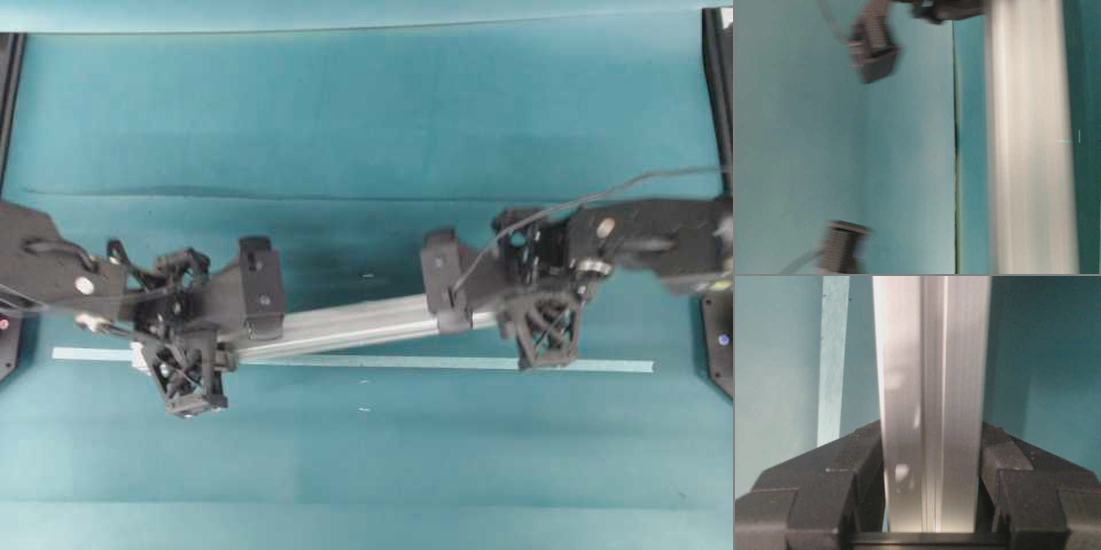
Q: Would you say the tape strip at pixel x=832, y=361 sits under 350 millimetres away from the camera? (Y/N)
A: Y.
Q: What's the 3D distance pixel x=801, y=297 to the tape strip at pixel x=832, y=361?
A: 33 millimetres.
Q: Guess how far pixel x=1052, y=428 is from the lens.
A: 208 millimetres.
Q: closer one? pixel x=999, y=379 / pixel x=956, y=422
A: Pixel x=956, y=422.
Q: Pixel x=951, y=525 is how far from the camera?
A: 125 millimetres.
Q: Range to pixel x=794, y=380?
A: 192 millimetres.
Q: Depth-wise, pixel x=801, y=297 or pixel x=1071, y=412: which comes first?
A: Pixel x=801, y=297.
